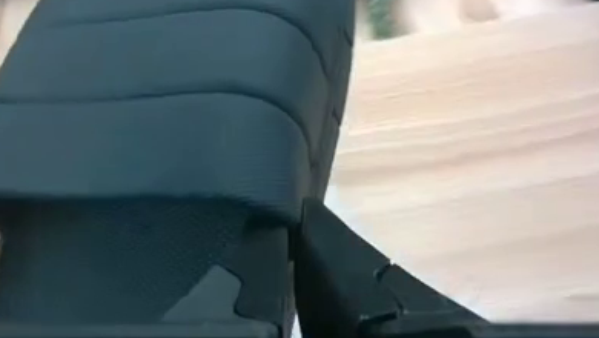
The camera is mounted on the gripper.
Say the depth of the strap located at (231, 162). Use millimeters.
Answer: 106mm
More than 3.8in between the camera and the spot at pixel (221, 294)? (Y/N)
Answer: N
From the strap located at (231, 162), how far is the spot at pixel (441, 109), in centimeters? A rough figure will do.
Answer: 24cm
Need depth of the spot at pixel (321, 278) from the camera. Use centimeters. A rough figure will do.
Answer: 8cm
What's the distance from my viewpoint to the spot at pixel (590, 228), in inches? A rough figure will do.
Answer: 11in
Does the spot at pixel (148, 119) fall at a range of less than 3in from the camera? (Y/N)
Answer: N
